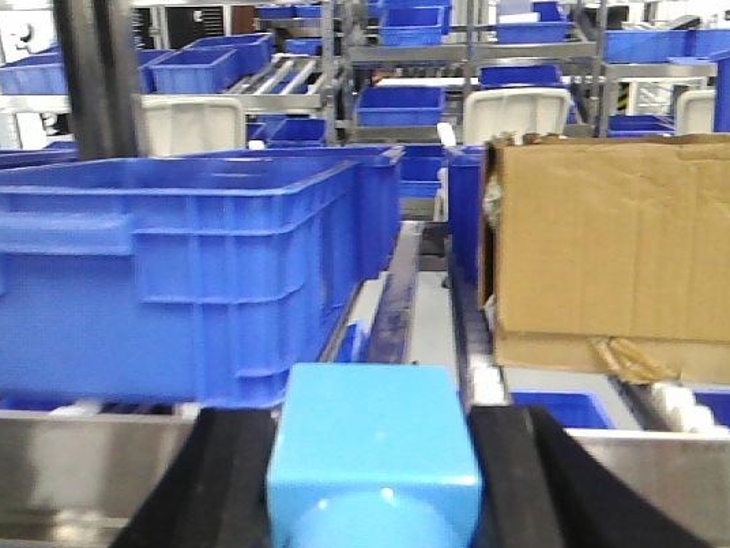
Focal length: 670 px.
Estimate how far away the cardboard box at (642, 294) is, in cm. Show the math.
Real span ≈ 18.8 cm
Edges: (642, 141), (642, 381)
Span in pixels = 381 - 141 = 240 px
Distance = focal length × real span / span in pixels = 670 × 18.8 / 240 = 52.5 cm
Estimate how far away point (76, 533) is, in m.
0.43
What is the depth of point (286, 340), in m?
0.49
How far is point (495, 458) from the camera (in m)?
0.09
